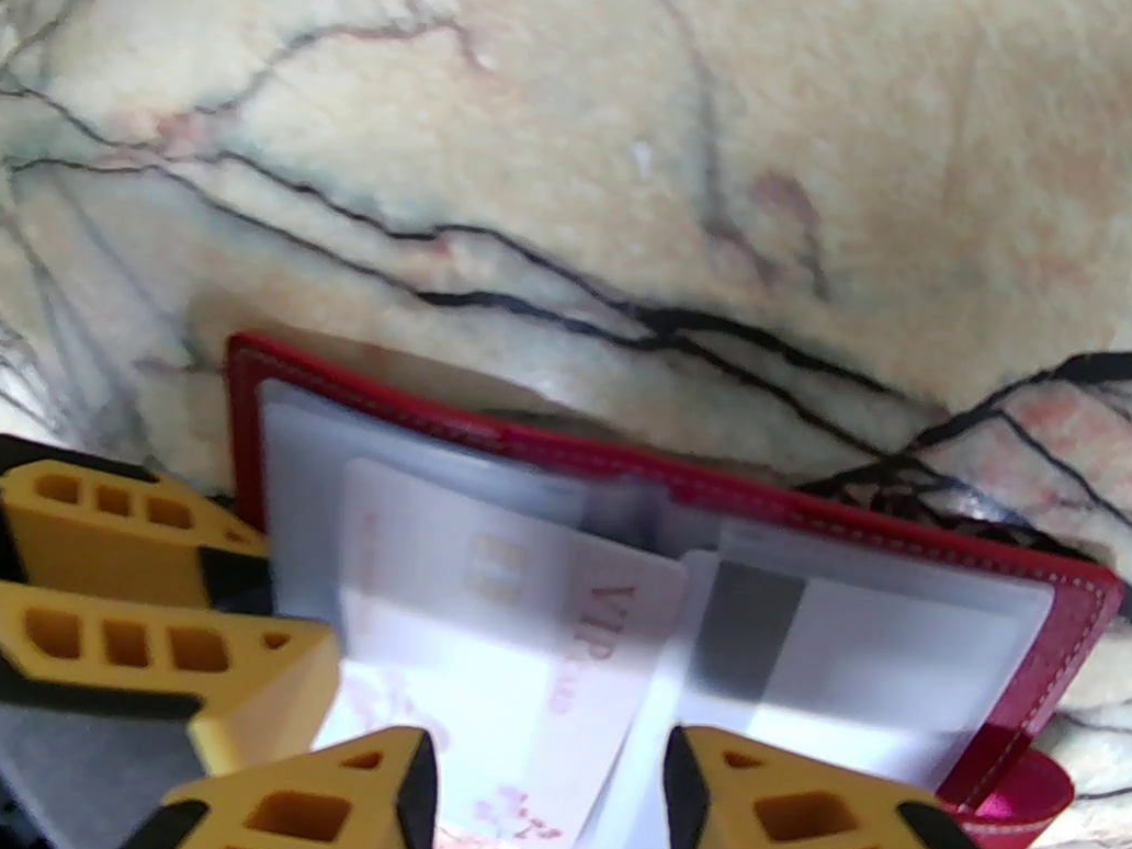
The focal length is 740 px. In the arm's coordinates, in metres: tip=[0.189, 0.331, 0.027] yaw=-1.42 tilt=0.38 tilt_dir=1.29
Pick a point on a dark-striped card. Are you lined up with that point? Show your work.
Dark-striped card: pixel (759, 636)
Spot straight below the gripper: (610, 628)
Gap right in the picture ≈ 0.022 m
Gap up in the picture ≈ 0.003 m
Picture right, in the arm's axes = (cos(yaw), sin(yaw)) = (cos(-1.42), sin(-1.42)) = (0.150, -0.989)
Picture up, in the arm's axes = (-sin(yaw), cos(yaw)) = (0.989, 0.150)
Move = gap right × picture right + gap up × picture up = 0.022 × (0.150, -0.989) + 0.003 × (0.989, 0.150) = (0.006, -0.021) m
New position = tip + move = (0.189, 0.331) + (0.006, -0.021) = (0.195, 0.310) m
Length of the move = √(0.006² + (-0.021)²) = 0.022 m
Lined up (within 0.02 m)? 0.022 ≥ 0.02, so no
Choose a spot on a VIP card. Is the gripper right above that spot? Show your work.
VIP card: pixel (540, 613)
Spot straight below the gripper: (610, 628)
Gap right in the picture ≈ -0.011 m
Gap up in the picture ≈ 0.000 m
Picture right, in the arm's axes = (cos(yaw), sin(yaw)) = (cos(-1.42), sin(-1.42)) = (0.150, -0.989)
Picture up, in the arm's axes = (-sin(yaw), cos(yaw)) = (0.989, 0.150)
Move = gap right × picture right + gap up × picture up = -0.011 × (0.150, -0.989) + 0.000 × (0.989, 0.150) = (-0.002, 0.011) m
New position = tip + move = (0.189, 0.331) + (-0.002, 0.011) = (0.187, 0.342) m
Length of the move = √((-0.002)² + 0.011²) = 0.011 m
Lined up (within 0.02 m)? 0.011 < 0.02, so yes
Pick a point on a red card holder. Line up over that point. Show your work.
Red card holder: pixel (1073, 641)
Spot straight below the gripper: (610, 628)
Gap right in the picture ≈ 0.074 m
Gap up in the picture ≈ 0.003 m
Picture right, in the arm's axes = (cos(yaw), sin(yaw)) = (cos(-1.42), sin(-1.42)) = (0.150, -0.989)
Picture up, in the arm's axes = (-sin(yaw), cos(yaw)) = (0.989, 0.150)
Move = gap right × picture right + gap up × picture up = 0.074 × (0.150, -0.989) + 0.003 × (0.989, 0.150) = (0.014, -0.073) m
New position = tip + move = (0.189, 0.331) + (0.014, -0.073) = (0.203, 0.258) m
Length of the move = √(0.014² + (-0.073)²) = 0.074 m
Lined up before moving (within 0.02 m)? 0.074 ≥ 0.02, so no
